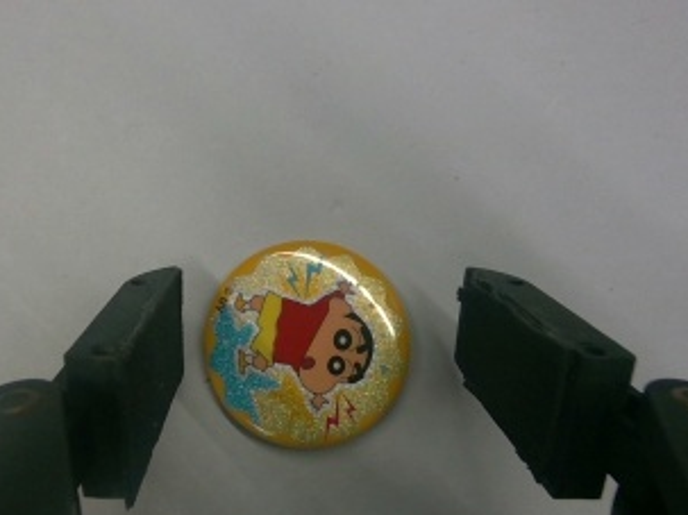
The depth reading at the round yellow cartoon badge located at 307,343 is 4 inches.
